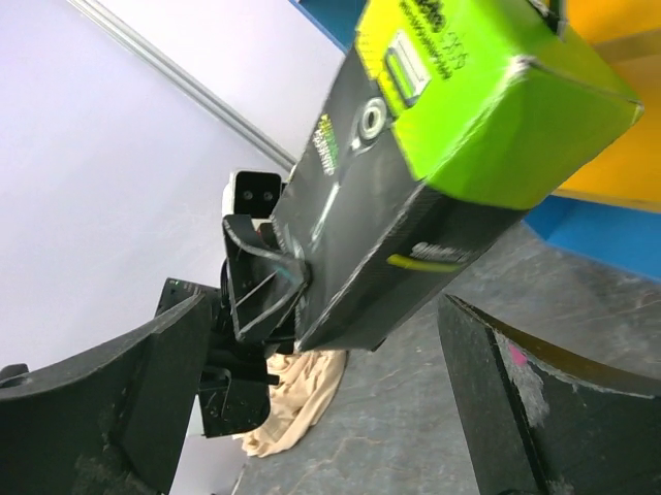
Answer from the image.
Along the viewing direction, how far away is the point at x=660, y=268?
366 mm.
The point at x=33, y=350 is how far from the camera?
694 mm.
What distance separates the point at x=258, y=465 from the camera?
738 mm.
